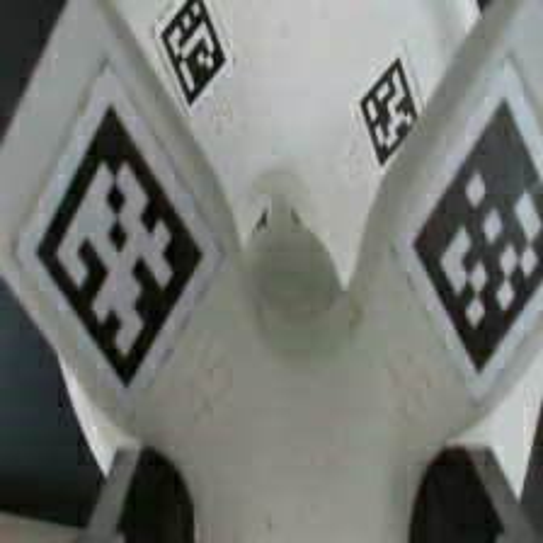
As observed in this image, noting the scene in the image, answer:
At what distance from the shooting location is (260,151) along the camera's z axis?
0.170 m

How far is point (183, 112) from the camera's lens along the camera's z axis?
16.5 centimetres

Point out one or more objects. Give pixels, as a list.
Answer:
- small round hub (287, 258)

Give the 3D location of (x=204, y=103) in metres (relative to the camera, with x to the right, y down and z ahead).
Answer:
(-0.030, -0.040, 0.165)

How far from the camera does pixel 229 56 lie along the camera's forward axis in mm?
162

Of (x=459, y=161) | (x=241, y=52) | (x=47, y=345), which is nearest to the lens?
(x=459, y=161)

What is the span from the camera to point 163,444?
0.070 m

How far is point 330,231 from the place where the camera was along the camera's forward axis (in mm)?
178

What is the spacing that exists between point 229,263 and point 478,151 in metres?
0.041

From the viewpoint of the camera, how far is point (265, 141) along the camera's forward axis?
0.555ft

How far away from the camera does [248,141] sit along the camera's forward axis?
16.9 centimetres

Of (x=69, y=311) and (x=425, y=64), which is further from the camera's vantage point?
(x=425, y=64)

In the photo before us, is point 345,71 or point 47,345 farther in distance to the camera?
point 47,345

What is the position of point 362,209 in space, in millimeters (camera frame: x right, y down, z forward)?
(40, -15, 177)

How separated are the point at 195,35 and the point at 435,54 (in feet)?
0.334

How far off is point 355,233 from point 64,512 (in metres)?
0.170

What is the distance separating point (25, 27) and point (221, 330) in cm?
14.9

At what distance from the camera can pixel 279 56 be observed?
163mm
